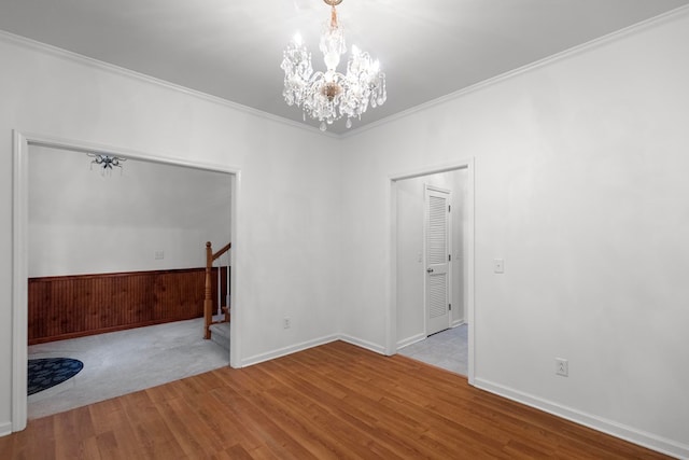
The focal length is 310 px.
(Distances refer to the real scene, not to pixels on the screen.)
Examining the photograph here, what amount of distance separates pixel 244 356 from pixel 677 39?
4492 mm

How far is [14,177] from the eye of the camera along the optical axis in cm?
228

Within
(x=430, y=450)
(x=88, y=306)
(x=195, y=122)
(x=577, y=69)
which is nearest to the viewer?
(x=430, y=450)

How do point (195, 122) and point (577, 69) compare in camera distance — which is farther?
point (195, 122)

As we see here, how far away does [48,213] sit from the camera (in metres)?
4.48

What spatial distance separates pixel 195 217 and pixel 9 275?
12.0 ft

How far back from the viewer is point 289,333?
12.7 feet

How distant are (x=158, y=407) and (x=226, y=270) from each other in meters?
3.57

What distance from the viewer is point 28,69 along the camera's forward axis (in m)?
2.36

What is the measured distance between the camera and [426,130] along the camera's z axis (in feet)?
11.3

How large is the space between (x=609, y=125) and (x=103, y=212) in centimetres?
636

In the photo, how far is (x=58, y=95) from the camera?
248 centimetres

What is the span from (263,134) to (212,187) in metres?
2.89

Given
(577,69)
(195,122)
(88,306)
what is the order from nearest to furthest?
1. (577,69)
2. (195,122)
3. (88,306)

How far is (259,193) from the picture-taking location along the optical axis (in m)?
3.66

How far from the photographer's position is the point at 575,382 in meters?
2.41

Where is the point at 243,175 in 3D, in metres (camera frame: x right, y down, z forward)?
(-1.15, -0.63, 3.53)

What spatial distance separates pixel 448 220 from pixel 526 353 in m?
2.66

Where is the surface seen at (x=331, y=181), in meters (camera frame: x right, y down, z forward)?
(-0.19, -0.68, 4.38)

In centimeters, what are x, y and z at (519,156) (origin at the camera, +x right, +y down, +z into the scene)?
(156, -65, 276)

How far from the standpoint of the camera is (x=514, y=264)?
2.77 meters

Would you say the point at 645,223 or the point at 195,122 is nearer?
the point at 645,223

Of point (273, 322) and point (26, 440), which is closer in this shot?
point (26, 440)
